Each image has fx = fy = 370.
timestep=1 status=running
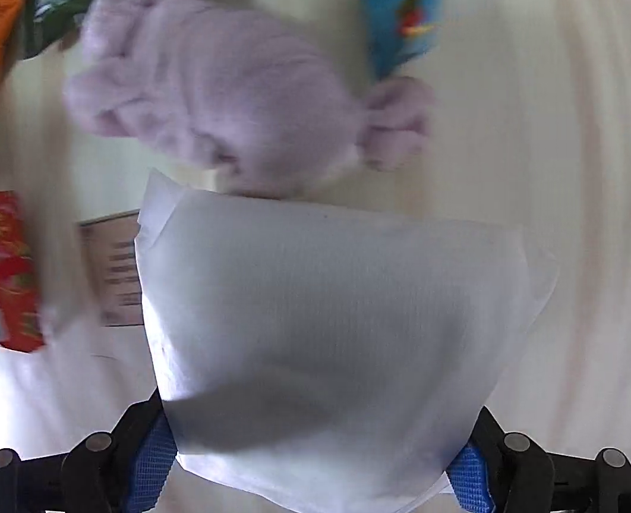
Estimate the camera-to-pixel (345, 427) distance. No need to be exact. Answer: 8 centimetres
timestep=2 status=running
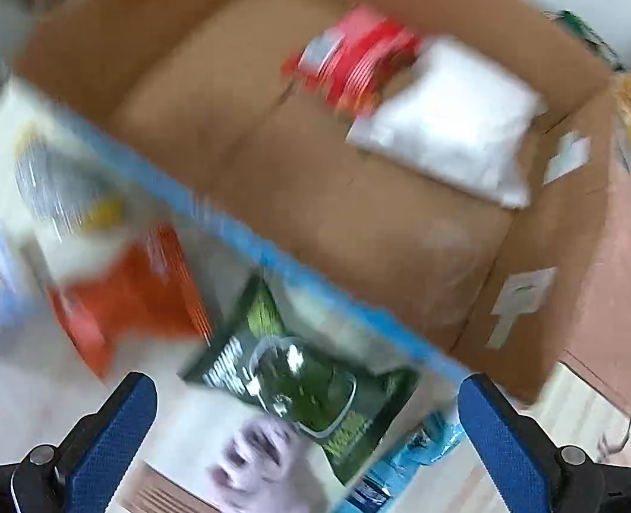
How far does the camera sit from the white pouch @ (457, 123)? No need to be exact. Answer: 22 centimetres
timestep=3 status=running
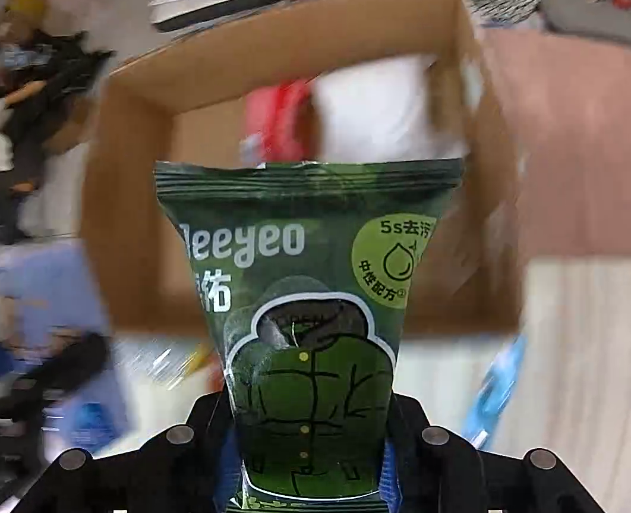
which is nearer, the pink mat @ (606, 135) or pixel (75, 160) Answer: the pink mat @ (606, 135)
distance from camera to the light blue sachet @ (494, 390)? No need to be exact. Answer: 27 centimetres
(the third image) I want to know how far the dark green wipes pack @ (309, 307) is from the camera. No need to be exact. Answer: 8 centimetres
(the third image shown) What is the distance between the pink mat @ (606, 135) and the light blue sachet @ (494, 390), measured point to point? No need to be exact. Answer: 28 centimetres
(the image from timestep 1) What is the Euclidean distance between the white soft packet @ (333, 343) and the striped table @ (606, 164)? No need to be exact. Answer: 18 centimetres
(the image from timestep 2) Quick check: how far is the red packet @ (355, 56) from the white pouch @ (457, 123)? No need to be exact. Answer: 9 centimetres
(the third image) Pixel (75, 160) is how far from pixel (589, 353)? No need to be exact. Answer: 195 centimetres
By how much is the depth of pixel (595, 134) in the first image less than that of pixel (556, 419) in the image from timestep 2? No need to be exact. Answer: 8 centimetres
